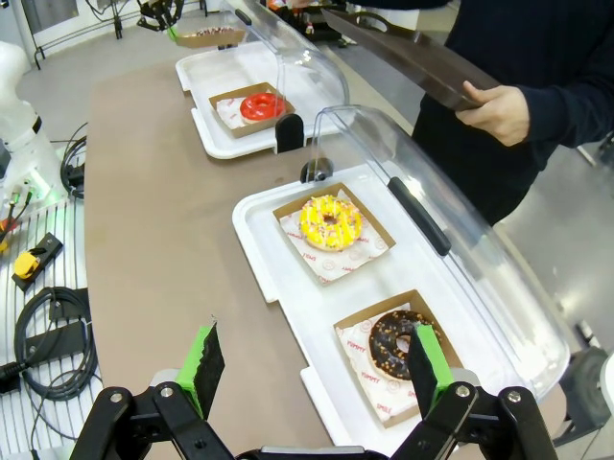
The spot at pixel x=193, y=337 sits 42.9 centimeters from the camera.
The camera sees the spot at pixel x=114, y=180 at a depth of 58.3 centimeters.
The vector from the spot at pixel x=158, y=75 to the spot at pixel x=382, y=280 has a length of 78.2 centimeters.
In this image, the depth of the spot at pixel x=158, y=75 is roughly 81.0 centimeters.
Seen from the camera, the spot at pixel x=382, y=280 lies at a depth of 48.8 centimeters.
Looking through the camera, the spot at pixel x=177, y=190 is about 57.3 centimeters away.
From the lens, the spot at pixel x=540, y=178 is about 202.6 centimeters away.
